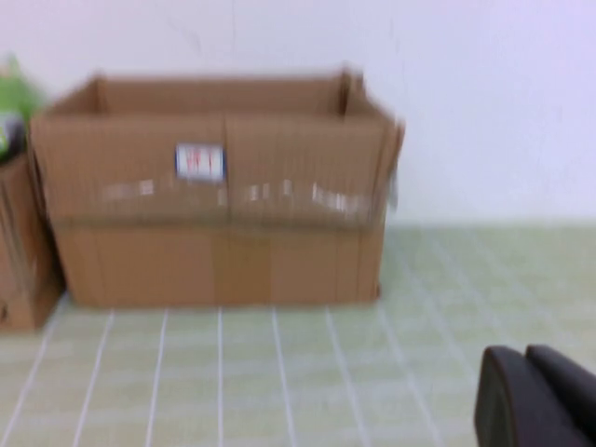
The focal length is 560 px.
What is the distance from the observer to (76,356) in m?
0.46

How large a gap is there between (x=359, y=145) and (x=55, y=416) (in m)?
0.29

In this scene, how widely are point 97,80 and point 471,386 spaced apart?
461mm

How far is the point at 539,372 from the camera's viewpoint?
0.332ft

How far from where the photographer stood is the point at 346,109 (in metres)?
0.59

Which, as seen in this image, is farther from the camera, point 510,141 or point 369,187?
point 510,141

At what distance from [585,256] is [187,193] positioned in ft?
1.42

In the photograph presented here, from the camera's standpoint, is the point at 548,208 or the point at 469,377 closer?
the point at 469,377

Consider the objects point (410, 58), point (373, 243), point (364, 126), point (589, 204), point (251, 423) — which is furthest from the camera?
point (589, 204)

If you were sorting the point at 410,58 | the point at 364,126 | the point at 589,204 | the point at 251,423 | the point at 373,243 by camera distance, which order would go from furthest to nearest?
the point at 589,204 → the point at 410,58 → the point at 373,243 → the point at 364,126 → the point at 251,423

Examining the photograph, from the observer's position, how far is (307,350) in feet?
1.53

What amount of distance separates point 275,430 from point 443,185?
0.39 m

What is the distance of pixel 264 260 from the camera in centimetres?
48.7

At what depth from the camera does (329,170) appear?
0.44m

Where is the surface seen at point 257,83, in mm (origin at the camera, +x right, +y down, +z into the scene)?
(-41, -161, 592)

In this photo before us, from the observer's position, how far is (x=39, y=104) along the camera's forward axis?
52.4 centimetres

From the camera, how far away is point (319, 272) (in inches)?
19.53

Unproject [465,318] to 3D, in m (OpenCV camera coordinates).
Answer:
(0.151, 0.074, 0.507)

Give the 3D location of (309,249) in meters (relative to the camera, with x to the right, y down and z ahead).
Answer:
(0.011, 0.011, 0.481)

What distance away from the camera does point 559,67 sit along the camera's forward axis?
61.4cm

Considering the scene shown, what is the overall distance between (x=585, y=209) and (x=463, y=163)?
0.17 metres

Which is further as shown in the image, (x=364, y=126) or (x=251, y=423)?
(x=364, y=126)

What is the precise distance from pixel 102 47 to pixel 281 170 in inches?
11.13
